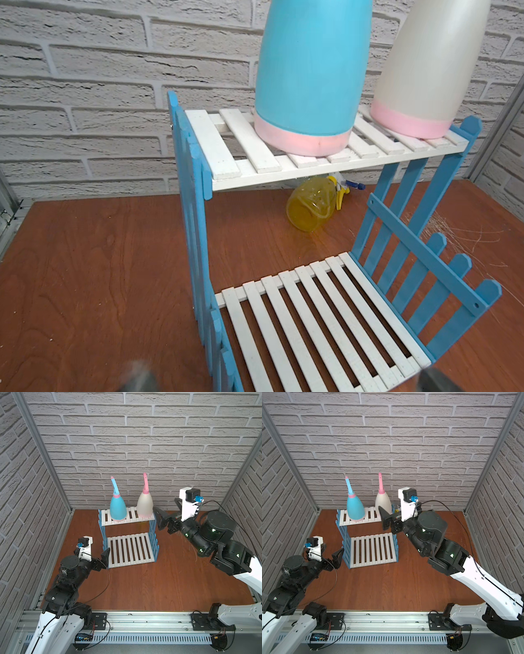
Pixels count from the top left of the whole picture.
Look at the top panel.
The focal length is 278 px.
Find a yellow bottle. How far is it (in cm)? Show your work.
Position in the image: (310, 210)
Endpoints: (296, 187), (331, 216)
Size in the image = sqrt((331 - 296)^2 + (216 - 187)^2) = 45 px
Physical size ≈ 8.8 cm
Distance from the camera = focal length * physical size / size in the image = 278 * 8.8 / 45 = 54.4 cm
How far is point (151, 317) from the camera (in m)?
0.40
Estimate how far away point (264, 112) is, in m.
0.21
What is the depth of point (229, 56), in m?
0.51
